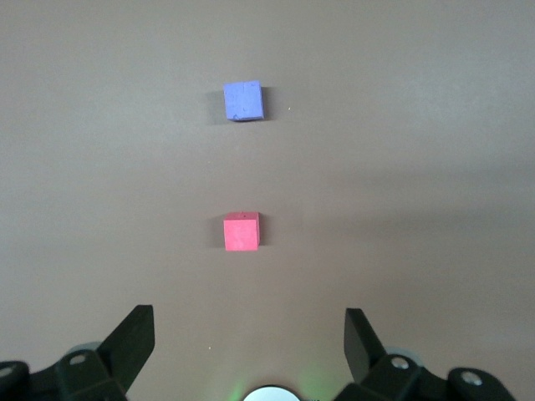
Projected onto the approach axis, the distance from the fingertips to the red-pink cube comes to 43.1 centimetres.
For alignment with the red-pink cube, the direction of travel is left.
